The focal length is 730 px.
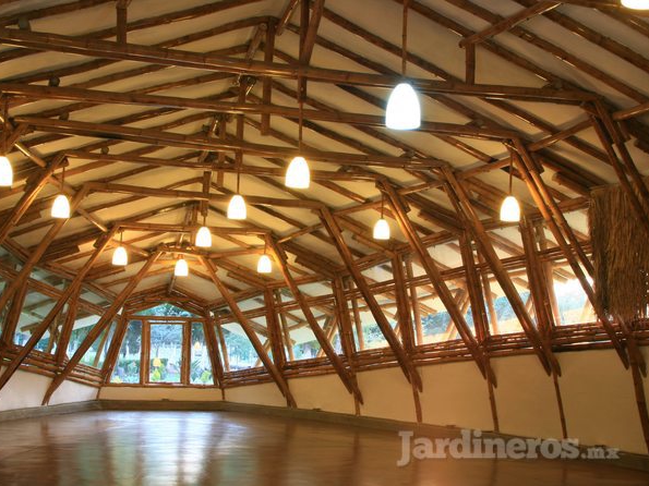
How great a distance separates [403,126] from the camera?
568 centimetres

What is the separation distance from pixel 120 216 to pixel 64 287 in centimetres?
278

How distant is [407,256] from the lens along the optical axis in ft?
40.2

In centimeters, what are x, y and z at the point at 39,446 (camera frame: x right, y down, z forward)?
(-307, 219, 786)

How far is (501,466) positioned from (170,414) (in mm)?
9812

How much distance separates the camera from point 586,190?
337 inches

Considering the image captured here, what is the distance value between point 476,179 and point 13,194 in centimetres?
642

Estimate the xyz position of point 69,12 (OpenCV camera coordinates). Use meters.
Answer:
(-2.29, -2.07, 6.54)

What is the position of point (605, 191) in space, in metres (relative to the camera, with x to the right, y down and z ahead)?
(3.09, -0.57, 8.02)

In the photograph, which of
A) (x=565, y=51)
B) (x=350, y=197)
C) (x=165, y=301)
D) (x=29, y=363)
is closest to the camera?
(x=565, y=51)

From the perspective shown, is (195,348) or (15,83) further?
(195,348)

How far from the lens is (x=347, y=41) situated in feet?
27.0

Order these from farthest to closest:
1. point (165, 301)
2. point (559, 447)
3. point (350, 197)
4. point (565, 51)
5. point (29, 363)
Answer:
point (165, 301) > point (29, 363) > point (350, 197) > point (559, 447) > point (565, 51)

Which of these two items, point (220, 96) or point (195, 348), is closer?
point (220, 96)

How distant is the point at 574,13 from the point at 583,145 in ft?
6.58

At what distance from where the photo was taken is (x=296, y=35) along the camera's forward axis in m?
8.66

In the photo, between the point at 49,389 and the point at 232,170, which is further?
the point at 49,389

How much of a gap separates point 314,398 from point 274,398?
5.57ft

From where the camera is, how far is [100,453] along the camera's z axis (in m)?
7.22

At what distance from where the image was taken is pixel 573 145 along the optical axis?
810 centimetres

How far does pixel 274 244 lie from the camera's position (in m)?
13.5

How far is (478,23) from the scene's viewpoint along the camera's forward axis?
23.0ft

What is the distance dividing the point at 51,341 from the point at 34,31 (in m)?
9.43
